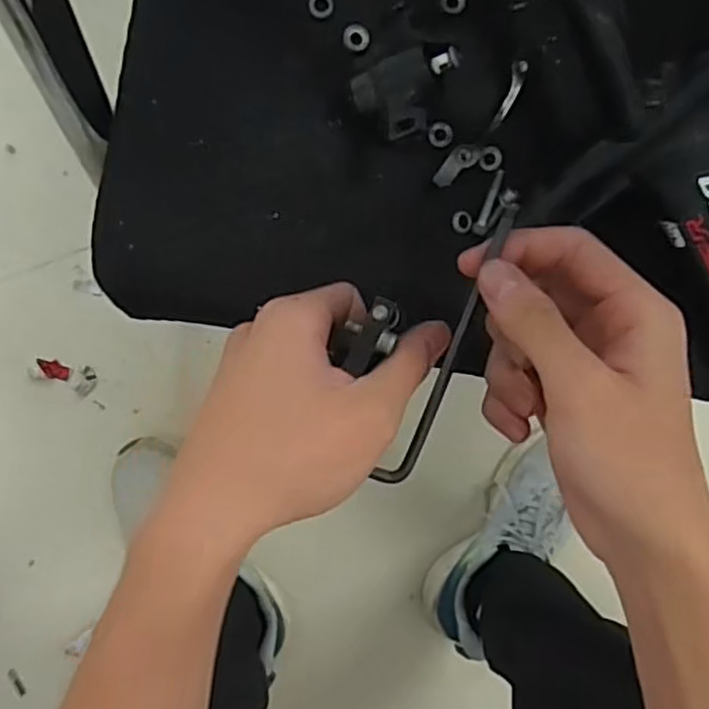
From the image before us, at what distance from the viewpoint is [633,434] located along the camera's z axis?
0.235 meters

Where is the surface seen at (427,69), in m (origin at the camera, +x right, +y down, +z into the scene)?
(0.032, -0.125, 0.313)

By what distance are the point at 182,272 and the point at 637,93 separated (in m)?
0.216

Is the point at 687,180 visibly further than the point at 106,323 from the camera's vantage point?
No

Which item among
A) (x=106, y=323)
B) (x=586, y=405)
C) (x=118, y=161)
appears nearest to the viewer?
(x=586, y=405)

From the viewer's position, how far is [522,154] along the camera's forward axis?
0.352 metres

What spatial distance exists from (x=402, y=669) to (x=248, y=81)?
855 millimetres

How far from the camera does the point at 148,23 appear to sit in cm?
34.4

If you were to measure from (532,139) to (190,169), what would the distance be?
16.8 centimetres

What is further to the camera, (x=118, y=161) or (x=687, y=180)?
(x=118, y=161)

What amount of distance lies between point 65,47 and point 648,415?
0.274m

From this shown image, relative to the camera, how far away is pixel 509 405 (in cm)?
28.3

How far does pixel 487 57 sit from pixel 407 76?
0.188 ft

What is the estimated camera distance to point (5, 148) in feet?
2.531

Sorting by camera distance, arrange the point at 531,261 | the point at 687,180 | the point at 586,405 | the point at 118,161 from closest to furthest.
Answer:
1. the point at 586,405
2. the point at 531,261
3. the point at 687,180
4. the point at 118,161

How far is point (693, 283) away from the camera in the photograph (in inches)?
13.01

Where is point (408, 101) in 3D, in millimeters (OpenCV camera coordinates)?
(24, -112, 315)

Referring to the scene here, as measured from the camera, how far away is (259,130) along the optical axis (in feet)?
1.095

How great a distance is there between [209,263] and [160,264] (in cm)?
2.4

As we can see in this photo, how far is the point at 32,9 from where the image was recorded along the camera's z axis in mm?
270

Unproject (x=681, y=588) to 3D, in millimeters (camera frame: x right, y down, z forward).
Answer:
(116, 83, 241)

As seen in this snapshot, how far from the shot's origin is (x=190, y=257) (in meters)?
0.335

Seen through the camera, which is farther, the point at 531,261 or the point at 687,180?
the point at 687,180
